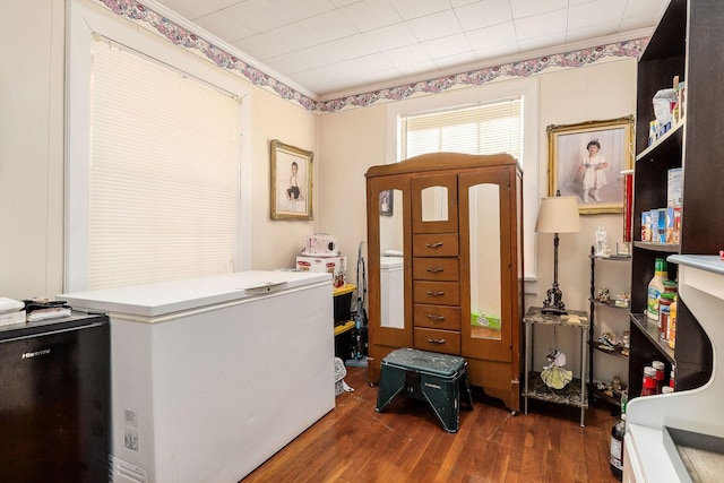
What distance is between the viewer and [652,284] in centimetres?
170

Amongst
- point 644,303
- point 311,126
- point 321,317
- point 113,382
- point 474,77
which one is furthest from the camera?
point 311,126

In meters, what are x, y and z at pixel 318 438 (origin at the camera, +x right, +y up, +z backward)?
(-0.25, -1.13, -2.18)

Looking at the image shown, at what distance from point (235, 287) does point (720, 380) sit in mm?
1801

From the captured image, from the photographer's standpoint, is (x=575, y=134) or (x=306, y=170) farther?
(x=306, y=170)

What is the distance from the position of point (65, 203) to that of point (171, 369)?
1.13m

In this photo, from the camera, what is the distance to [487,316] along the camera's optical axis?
8.42ft

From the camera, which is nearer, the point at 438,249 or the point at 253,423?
the point at 253,423

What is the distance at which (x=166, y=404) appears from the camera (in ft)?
4.88

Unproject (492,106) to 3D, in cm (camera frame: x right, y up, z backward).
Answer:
(107, 111, -313)

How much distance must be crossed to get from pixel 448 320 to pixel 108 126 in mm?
2420

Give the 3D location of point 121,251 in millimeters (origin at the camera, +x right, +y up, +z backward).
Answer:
(-1396, -59, -2211)

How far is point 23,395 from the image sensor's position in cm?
129

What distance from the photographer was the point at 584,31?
8.54 ft

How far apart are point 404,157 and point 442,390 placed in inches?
81.6

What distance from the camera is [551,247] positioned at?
2.87 meters

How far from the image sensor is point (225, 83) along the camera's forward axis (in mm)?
2824

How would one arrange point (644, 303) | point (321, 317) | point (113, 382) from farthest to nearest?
point (321, 317)
point (644, 303)
point (113, 382)

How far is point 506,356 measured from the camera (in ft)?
8.17

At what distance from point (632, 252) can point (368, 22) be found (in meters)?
2.07

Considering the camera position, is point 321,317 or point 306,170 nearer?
point 321,317

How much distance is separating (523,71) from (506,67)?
0.14 metres

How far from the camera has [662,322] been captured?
4.78 ft
